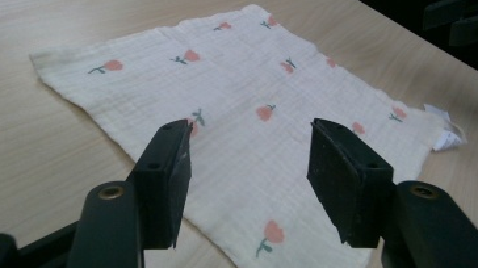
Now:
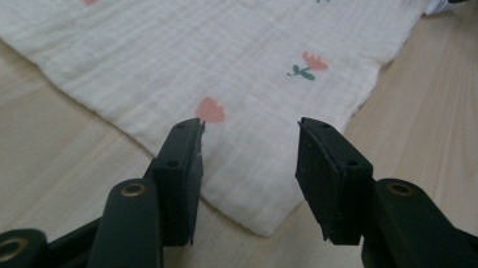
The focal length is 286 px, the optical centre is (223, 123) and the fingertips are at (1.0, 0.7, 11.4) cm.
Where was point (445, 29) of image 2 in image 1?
[452, 159]
